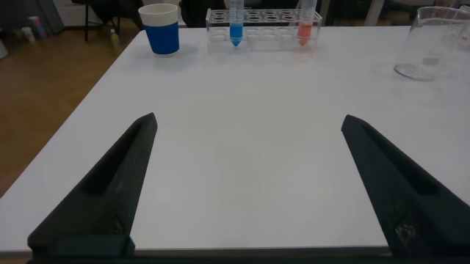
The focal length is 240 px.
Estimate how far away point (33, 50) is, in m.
2.29
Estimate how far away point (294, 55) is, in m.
0.51
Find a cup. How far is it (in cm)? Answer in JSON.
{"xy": [158, 14], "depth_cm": 44.1}
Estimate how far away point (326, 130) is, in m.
0.33
